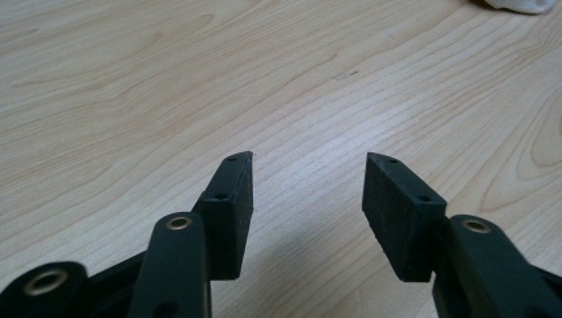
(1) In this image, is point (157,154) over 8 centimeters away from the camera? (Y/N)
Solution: Y
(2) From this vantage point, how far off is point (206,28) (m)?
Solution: The camera is 0.217 meters from point (206,28).
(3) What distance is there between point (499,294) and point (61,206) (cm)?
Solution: Just about 17.3 centimeters.
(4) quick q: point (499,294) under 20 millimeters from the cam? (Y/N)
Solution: N
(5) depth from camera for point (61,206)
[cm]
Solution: Point (61,206) sits about 14.2 centimeters away.
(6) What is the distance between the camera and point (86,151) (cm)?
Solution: Maybe 15.9 centimeters.
